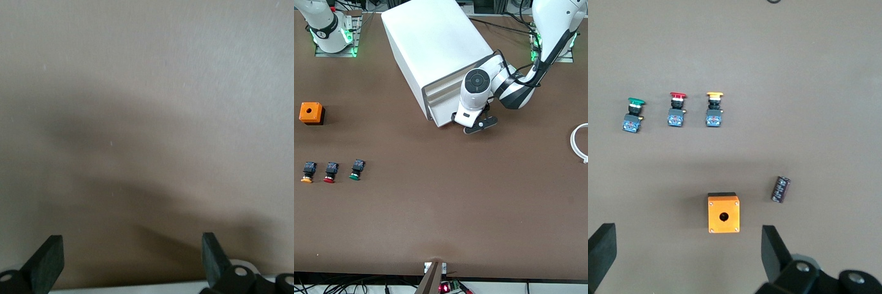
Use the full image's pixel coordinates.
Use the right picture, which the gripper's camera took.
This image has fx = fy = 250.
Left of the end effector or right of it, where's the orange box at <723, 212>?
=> Right.
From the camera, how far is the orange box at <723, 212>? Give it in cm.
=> 57.6 centimeters.
